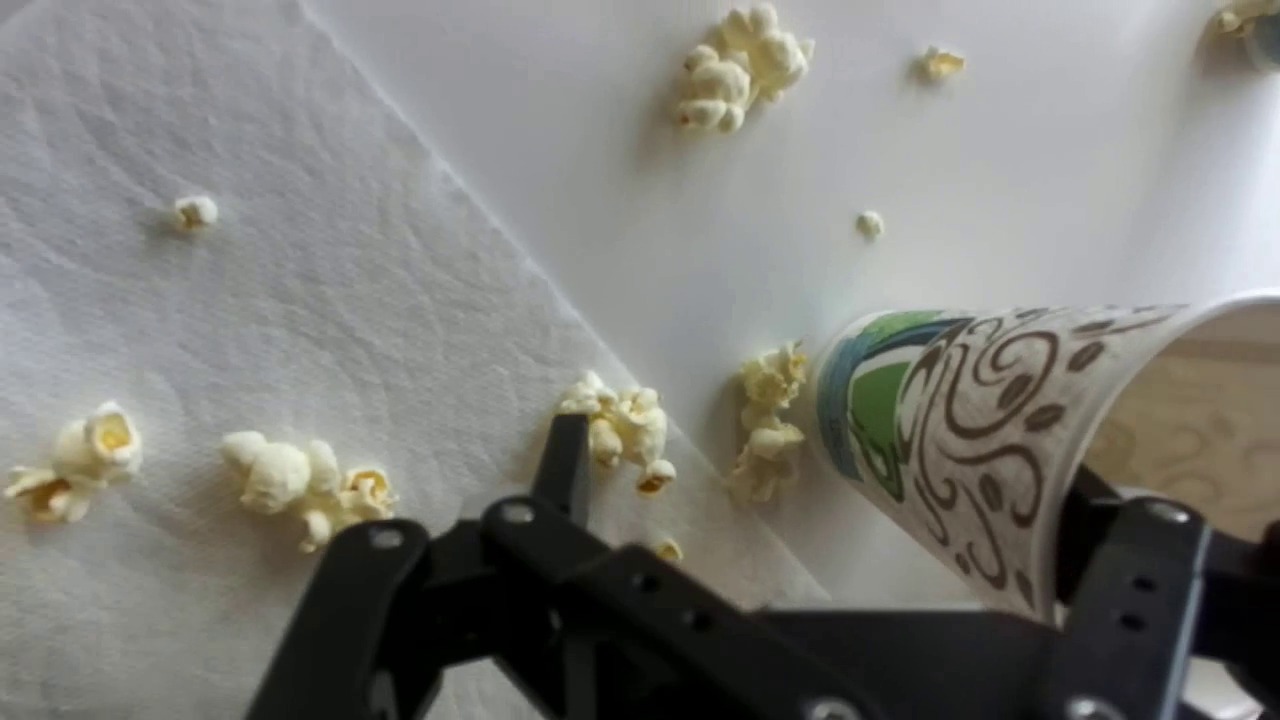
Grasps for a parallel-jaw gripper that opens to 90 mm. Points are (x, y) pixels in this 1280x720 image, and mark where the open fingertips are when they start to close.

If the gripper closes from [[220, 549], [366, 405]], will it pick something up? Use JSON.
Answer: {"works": true}

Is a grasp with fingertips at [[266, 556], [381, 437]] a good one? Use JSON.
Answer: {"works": true}

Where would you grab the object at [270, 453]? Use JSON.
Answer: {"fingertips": [[226, 544], [373, 417]]}

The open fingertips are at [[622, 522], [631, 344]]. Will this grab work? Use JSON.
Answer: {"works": true}

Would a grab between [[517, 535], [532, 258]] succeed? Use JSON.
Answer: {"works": false, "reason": "misses"}

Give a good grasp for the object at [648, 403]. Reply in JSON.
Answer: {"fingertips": [[550, 440], [684, 426]]}

